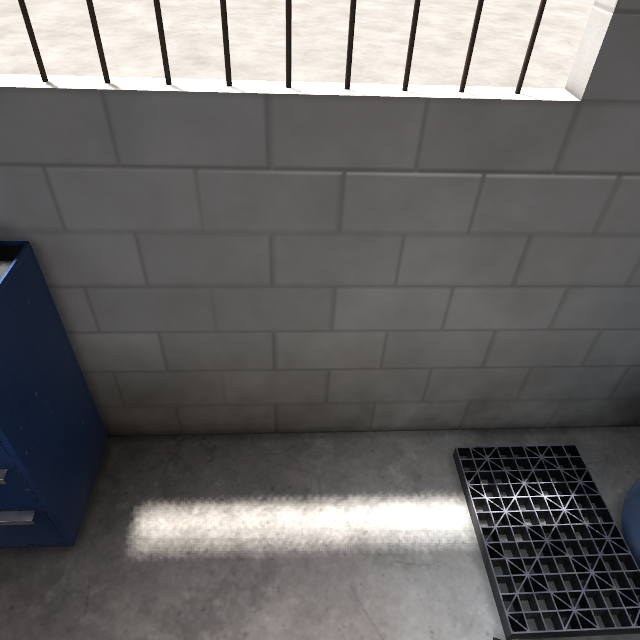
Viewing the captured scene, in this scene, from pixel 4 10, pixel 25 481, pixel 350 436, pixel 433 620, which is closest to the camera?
pixel 25 481

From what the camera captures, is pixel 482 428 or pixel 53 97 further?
pixel 482 428

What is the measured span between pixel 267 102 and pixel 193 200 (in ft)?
1.141

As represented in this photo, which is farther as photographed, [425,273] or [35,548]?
[35,548]

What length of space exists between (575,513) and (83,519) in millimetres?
1841

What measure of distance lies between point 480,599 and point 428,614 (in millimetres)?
191

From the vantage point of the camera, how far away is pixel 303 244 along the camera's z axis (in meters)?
1.538

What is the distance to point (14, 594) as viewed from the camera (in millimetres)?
1650

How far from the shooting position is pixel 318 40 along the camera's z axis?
7.415 m

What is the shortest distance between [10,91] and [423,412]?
1764mm

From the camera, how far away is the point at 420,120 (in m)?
1.306

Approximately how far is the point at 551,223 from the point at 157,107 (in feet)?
3.840

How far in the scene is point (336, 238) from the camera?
1530mm

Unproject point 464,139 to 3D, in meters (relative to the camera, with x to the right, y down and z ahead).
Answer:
(0.387, -0.483, 1.345)

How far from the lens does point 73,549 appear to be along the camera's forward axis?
1766mm

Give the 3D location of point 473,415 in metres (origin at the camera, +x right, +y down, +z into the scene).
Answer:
(0.658, 0.409, 2.155)

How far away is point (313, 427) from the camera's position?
2151 mm

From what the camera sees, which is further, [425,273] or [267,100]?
[425,273]

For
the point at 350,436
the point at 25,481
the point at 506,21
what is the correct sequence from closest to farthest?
the point at 25,481 → the point at 350,436 → the point at 506,21

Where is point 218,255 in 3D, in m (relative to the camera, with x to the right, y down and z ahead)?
(-0.313, -0.199, 1.548)

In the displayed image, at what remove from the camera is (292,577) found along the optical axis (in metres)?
1.725

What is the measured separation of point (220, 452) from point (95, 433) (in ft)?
1.618

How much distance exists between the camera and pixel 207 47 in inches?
270.57
